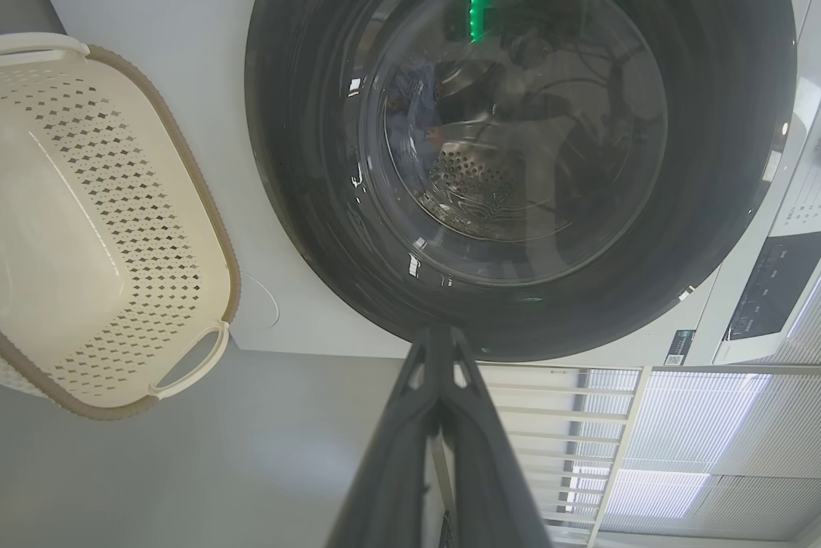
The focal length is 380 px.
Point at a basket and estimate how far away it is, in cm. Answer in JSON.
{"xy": [97, 274], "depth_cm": 41.8}
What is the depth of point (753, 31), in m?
0.250
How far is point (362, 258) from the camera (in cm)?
41.0
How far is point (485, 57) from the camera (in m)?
0.348
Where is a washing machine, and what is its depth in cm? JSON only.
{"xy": [547, 173], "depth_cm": 39.9}
